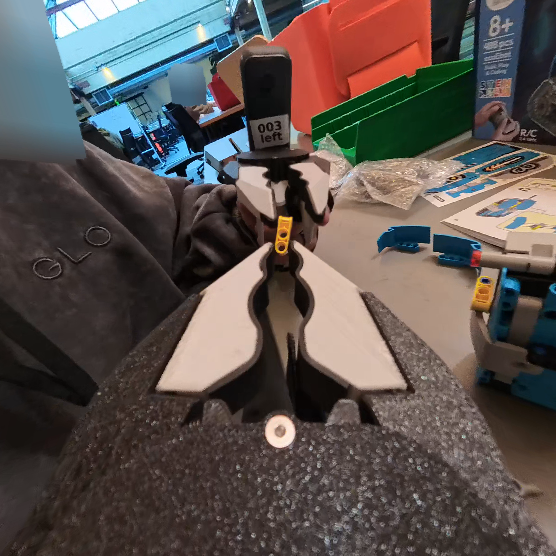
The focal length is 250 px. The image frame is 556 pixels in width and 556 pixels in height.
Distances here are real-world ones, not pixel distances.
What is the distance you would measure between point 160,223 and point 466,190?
1.380ft

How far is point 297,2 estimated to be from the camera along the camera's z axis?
15.284 feet

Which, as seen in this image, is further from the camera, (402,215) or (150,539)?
(402,215)

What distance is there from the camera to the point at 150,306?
0.318 meters

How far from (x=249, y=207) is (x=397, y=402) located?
0.485ft

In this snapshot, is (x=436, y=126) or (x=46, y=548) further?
(x=436, y=126)

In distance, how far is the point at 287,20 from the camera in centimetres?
476.0

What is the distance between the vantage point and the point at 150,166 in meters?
4.337

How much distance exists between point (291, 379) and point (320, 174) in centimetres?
17.4

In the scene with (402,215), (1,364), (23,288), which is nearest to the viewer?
(1,364)

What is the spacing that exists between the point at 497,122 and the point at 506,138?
3.0cm

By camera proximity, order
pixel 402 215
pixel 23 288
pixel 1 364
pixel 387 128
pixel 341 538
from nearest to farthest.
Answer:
1. pixel 341 538
2. pixel 1 364
3. pixel 23 288
4. pixel 402 215
5. pixel 387 128

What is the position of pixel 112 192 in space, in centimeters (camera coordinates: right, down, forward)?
(-20.2, -10.5, 31.0)

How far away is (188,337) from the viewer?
79 mm

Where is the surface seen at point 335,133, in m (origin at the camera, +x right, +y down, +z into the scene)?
(0.137, -0.344, 0.586)

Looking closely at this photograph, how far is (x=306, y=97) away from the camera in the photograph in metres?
0.688

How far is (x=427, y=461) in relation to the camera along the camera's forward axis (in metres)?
0.048

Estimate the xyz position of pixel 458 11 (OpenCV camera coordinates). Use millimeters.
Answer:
(638, -941, 842)

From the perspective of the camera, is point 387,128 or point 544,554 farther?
point 387,128

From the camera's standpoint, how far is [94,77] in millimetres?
4733

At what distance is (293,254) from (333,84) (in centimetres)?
66.1

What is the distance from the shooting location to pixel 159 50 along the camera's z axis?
4.793m

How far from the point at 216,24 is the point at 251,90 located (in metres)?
6.805
